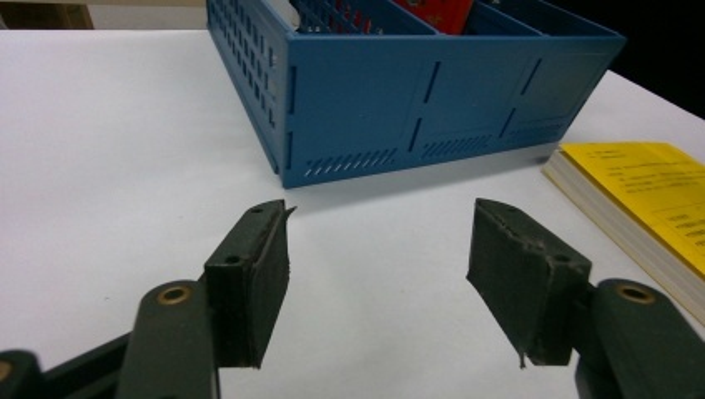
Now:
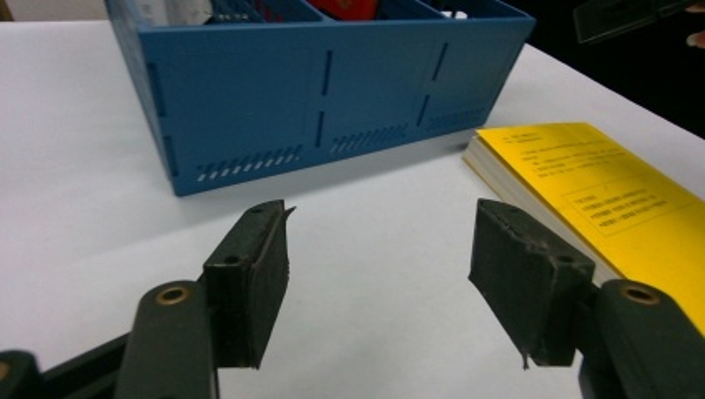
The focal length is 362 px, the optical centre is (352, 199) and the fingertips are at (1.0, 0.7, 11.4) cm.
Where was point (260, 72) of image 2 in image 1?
[376, 78]
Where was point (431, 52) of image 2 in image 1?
[525, 67]
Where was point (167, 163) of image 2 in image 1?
[280, 157]
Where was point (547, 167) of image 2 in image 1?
[634, 183]
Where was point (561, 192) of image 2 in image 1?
[651, 208]
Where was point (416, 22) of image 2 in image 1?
[517, 38]
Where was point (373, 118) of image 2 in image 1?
[462, 127]
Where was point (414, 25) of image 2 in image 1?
[515, 41]
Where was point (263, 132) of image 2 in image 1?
[367, 133]
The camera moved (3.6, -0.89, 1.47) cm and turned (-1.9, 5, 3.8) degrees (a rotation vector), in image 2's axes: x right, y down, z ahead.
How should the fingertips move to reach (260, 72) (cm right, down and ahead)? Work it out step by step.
In image 1: (376, 78)
Lens distortion: small
Corrected for the turn = (376, 78) rotated by (1.9, -5, -3.8) degrees = (336, 64)
Shift in x = 336 - 260 = 76 px
Pixels from centre = 336 - 352 = -16 px
Depth = (focal length * move right - pixels from centre * move ahead) / shift = (362 * 3.6 - (-16) * 1.47) / 76 = (1303.2 - (-23.52)) / 76 = 1326.72 / 76 = 17.5 cm
Right of the camera = (x - centre x) * depth / focal length = (260 - 352) * 17.5 / 362 = -4.4 cm
Down from the camera = (y - centre y) * depth / focal length = (72 - 199) * 17.5 / 362 = -6.1 cm
Offset = (right, down, depth) - fingertips = (-4.4, -6.1, 17.5) - (1.0, 0.7, 11.4) = (-5.4, -6.8, 6.1) cm
Is that point where the fingertips would close? no
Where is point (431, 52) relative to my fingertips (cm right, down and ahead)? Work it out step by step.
In image 1: (525, 67)
Lens distortion: small
Corrected for the turn = (525, 67) rotated by (1.9, -5, -3.8) degrees = (480, 48)
Shift in x = 480 - 431 = 49 px
Pixels from centre = 480 - 352 = 128 px
Depth = (focal length * move right - pixels from centre * move ahead) / shift = (362 * 3.6 - 128 * 1.47) / 49 = (1303.2 - 188.16) / 49 = 1115.04 / 49 = 22.8 cm
Right of the camera = (x - centre x) * depth / focal length = (431 - 352) * 22.8 / 362 = 5.0 cm
Down from the camera = (y - centre y) * depth / focal length = (52 - 199) * 22.8 / 362 = -9.3 cm
Offset = (right, down, depth) - fingertips = (5.0, -9.3, 22.8) - (1.0, 0.7, 11.4) = (4.0, -10.0, 11.4) cm
Is that point where the fingertips would close? no
